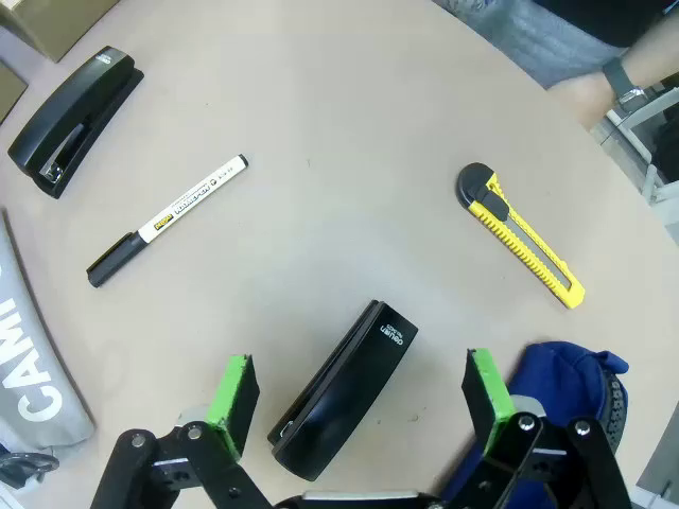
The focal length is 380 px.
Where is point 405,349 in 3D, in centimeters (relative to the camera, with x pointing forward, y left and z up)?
(22.1, -3.9, -5.2)

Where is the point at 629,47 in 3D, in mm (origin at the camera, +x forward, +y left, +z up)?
(299, -336, 248)

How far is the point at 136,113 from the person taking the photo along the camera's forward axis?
250 millimetres

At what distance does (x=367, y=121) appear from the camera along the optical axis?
273mm

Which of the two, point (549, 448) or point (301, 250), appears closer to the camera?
point (549, 448)

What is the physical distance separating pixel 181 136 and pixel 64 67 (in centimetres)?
15.4

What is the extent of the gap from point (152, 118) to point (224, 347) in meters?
0.179

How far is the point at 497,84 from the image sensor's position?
11.56 inches

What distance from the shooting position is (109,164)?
0.244m

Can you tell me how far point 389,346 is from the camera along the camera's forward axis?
0.218 m

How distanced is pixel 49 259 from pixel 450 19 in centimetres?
39.9

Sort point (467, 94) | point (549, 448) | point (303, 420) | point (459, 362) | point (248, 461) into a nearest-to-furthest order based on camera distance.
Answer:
1. point (549, 448)
2. point (303, 420)
3. point (248, 461)
4. point (459, 362)
5. point (467, 94)

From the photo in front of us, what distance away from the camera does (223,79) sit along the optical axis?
0.861ft

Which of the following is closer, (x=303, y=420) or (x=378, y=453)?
(x=303, y=420)

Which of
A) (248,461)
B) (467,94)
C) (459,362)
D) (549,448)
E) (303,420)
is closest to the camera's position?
(549,448)

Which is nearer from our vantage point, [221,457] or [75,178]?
[221,457]

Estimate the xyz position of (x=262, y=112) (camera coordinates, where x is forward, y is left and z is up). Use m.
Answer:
(0.263, 0.057, 0.110)

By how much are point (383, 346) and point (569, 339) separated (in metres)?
0.175

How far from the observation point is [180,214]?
24.3cm

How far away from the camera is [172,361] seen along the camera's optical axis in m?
0.236

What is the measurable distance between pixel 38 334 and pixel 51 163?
12.7cm

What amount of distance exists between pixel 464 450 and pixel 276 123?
11.03 inches

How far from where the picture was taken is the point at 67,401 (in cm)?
20.4
